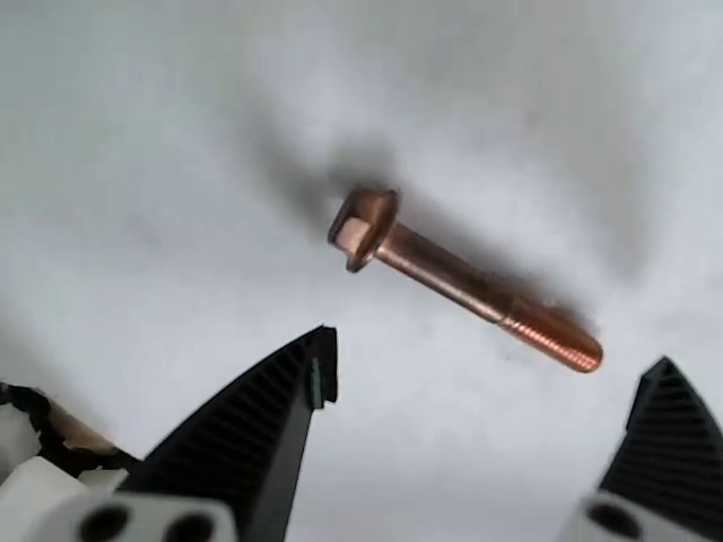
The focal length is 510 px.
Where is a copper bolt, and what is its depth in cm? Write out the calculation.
Pixel: (463, 277)
Edge pixels: (336, 215), (580, 322)
Size in pixels = √((580 − 336)² + (322 − 215)²) = 266 px
Actual size ≈ 7.1 cm
Distance from the camera = focal length × actual size ÷ size in pixels = 510 × 7.1 ÷ 266 = 13.6 cm
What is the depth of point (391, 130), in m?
0.118
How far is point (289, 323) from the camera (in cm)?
16.1
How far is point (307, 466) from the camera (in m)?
0.206
